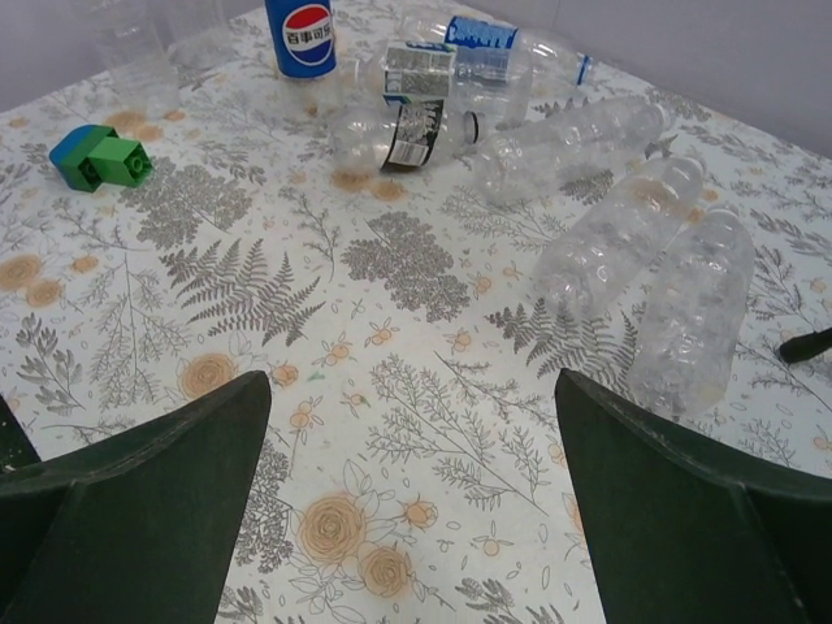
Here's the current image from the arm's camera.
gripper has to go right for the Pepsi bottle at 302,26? No
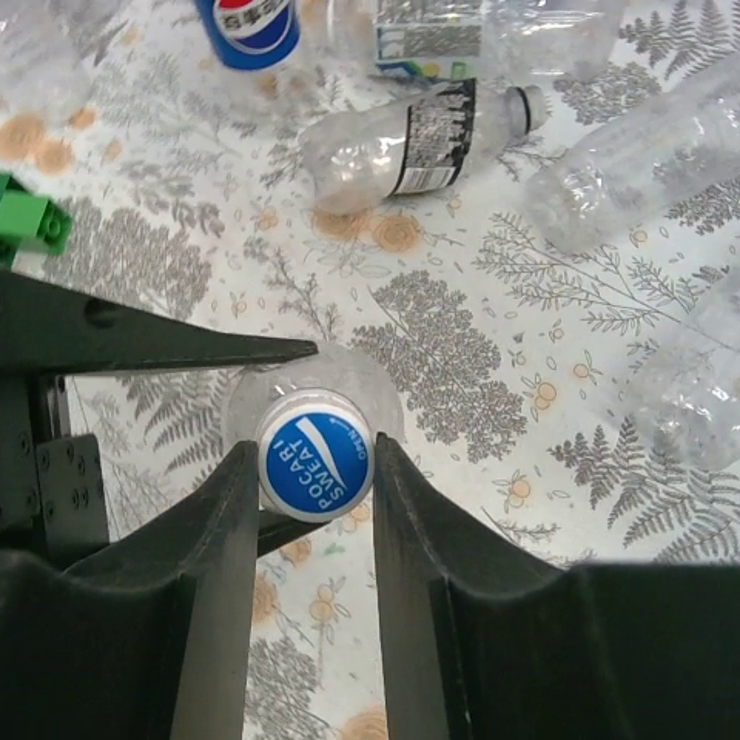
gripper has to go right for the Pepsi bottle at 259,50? No
